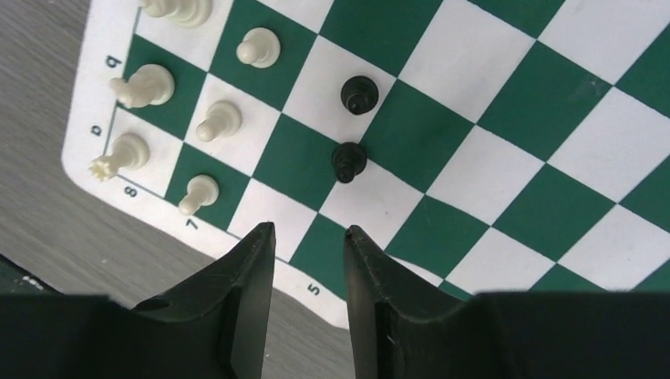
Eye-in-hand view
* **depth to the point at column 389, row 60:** 16.1 centimetres.
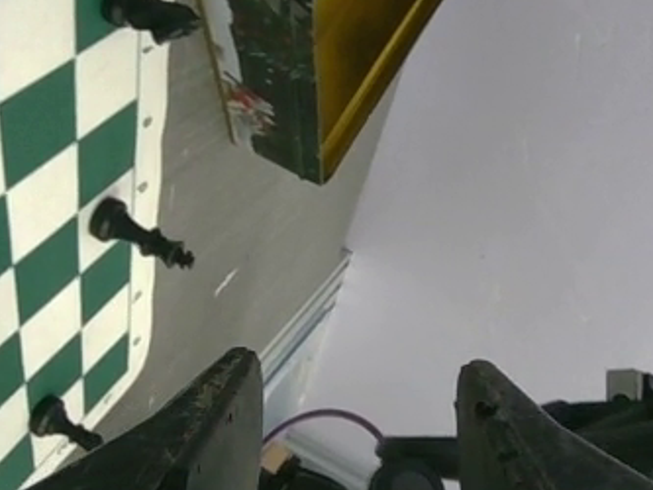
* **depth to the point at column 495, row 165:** 78.0 centimetres.
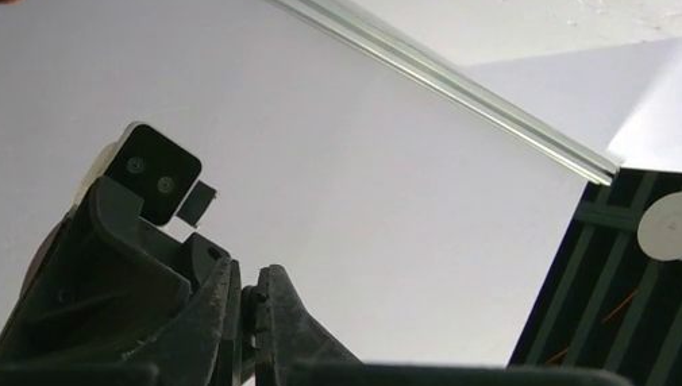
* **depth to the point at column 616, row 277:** 221.3 centimetres.
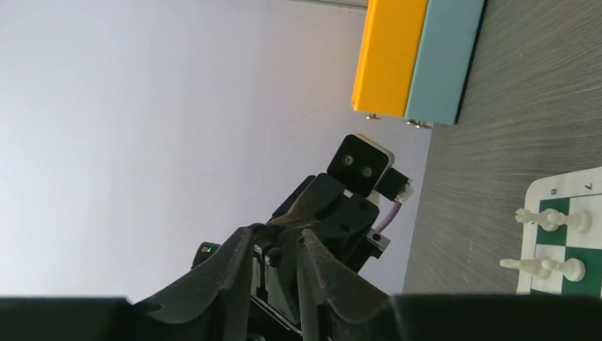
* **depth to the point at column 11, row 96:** 78.6 centimetres.
